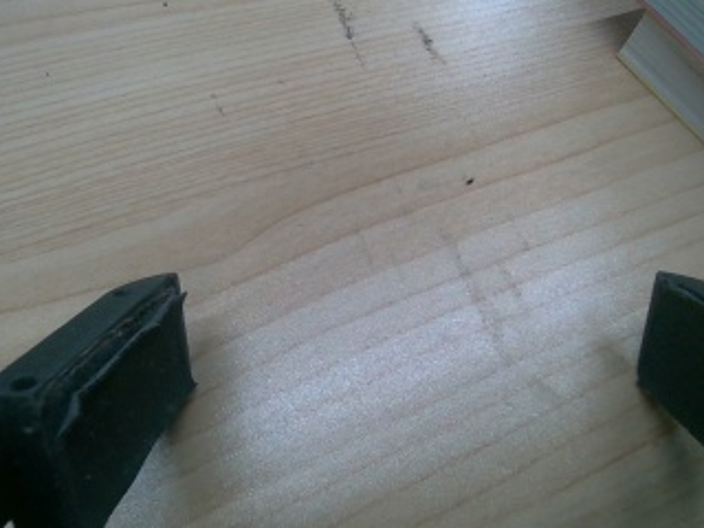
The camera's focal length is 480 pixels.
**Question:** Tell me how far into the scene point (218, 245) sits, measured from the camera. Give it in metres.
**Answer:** roughly 0.112 metres

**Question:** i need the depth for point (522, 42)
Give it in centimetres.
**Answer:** roughly 14.0 centimetres

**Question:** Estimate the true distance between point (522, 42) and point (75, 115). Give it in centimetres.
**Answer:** roughly 12.9 centimetres

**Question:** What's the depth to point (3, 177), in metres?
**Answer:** roughly 0.123 metres

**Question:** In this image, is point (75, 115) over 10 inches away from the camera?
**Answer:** no

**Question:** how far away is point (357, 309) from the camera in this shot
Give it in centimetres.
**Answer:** roughly 10.4 centimetres

